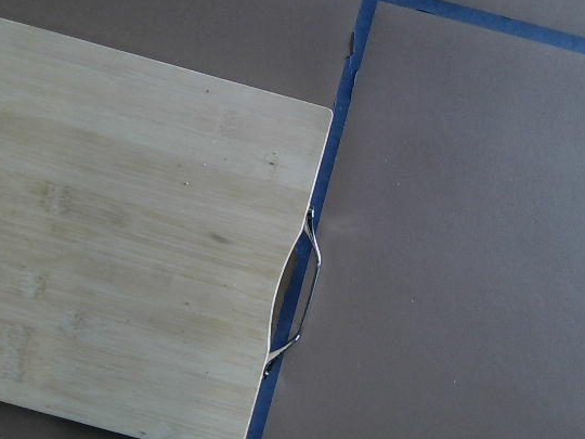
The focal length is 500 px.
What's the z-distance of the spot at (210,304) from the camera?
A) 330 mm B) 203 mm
A)

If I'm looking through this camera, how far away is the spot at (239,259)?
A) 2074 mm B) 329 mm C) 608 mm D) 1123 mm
B)

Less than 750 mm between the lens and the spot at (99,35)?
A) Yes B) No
A)

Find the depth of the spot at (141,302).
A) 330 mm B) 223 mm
A)

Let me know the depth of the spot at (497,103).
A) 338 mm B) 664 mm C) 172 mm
A)

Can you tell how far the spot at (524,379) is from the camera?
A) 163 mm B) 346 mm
B)

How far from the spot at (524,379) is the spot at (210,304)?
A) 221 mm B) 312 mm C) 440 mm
A)

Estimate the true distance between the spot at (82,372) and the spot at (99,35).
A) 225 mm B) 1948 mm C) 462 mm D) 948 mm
A)

